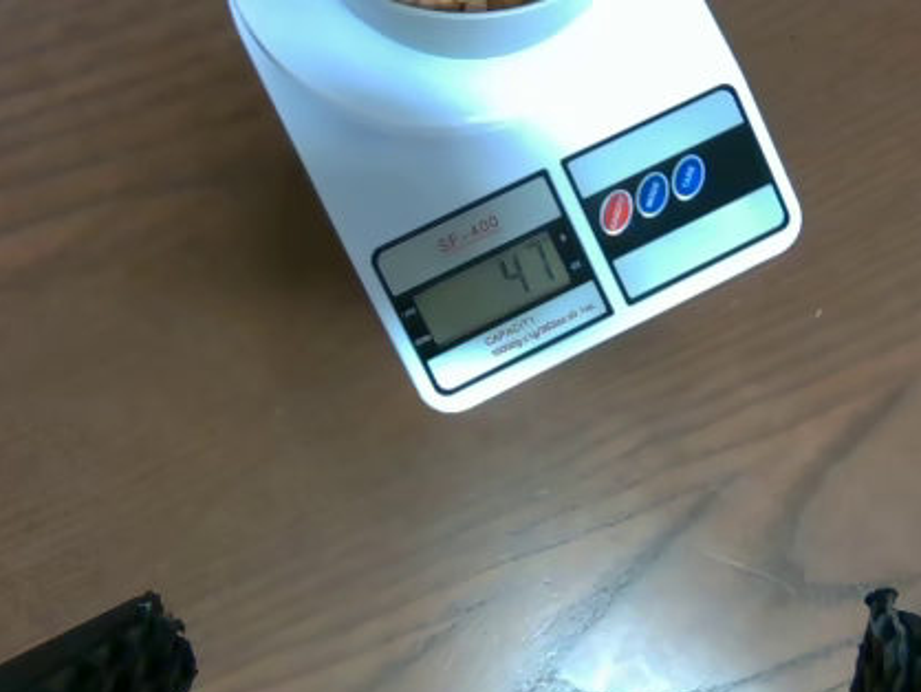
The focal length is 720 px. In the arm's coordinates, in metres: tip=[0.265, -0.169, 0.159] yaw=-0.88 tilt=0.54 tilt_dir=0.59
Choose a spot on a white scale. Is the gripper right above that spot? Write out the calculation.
White scale: pixel (534, 142)
Spot straight below the gripper: (495, 526)
Error right in the image ≈ 0.011 m
Error up in the image ≈ 0.132 m
Image right, in the arm's axes = (cos(yaw), sin(yaw)) = (cos(-0.88), sin(-0.88)) = (0.637, -0.771)
Image up, in the arm's axes = (-sin(yaw), cos(yaw)) = (0.771, 0.637)
Move = error right · image right + error up · image up = 0.011 · (0.637, -0.771) + 0.132 · (0.771, 0.637) = (0.109, 0.076) m
Target = tip + move = (0.265, -0.169) + (0.109, 0.076) = (0.374, -0.093) m
Distance to move = √(0.109² + 0.076²) = 0.133 m
Lined up (within 0.02 m)? 0.133 ≥ 0.02, so no
